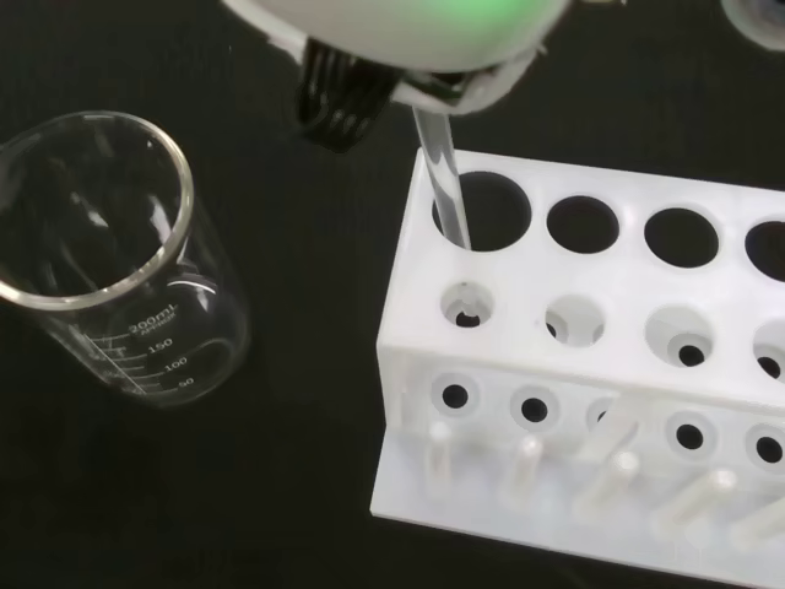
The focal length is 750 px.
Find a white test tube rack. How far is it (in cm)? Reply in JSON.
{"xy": [589, 369], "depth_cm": 20.7}
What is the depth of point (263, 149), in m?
0.353
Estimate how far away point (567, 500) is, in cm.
27.4
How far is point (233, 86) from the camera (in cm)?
37.0
